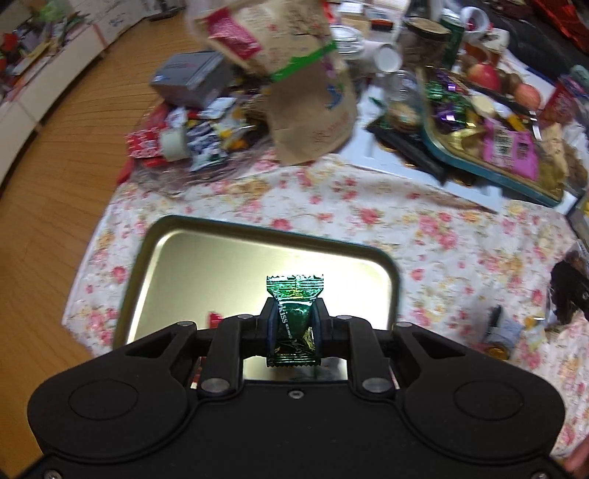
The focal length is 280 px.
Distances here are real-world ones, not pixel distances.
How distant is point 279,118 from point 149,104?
94.4cm

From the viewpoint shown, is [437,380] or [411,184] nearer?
[437,380]

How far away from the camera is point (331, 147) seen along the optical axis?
1.168 feet

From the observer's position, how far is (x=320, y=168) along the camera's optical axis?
35.5 centimetres

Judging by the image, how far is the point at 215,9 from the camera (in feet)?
0.700

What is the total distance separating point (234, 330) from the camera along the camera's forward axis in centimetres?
9.0

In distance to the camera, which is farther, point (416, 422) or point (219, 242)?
point (219, 242)

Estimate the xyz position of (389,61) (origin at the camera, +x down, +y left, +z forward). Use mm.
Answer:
(-291, -150, 362)

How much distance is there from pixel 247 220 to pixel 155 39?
1.746 m

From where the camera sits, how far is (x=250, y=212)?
13.73 inches

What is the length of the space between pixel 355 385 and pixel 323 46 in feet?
1.239

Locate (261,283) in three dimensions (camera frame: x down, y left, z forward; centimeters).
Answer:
(4.9, 4.1, 31.1)

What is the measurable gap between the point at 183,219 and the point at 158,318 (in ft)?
0.417

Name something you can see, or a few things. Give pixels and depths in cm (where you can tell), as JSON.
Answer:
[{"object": "wooden floor", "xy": [55, 166]}, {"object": "brown paper bag", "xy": [305, 92], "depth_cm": 30.4}, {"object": "empty gold metal tin lid", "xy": [206, 269], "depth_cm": 32.0}, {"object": "shiny green wrapped candy", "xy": [294, 321], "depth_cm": 13.2}]

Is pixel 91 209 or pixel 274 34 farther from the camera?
pixel 91 209

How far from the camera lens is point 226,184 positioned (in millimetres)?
340

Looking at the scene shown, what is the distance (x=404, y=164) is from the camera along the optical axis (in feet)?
1.179

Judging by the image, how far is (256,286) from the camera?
310 mm
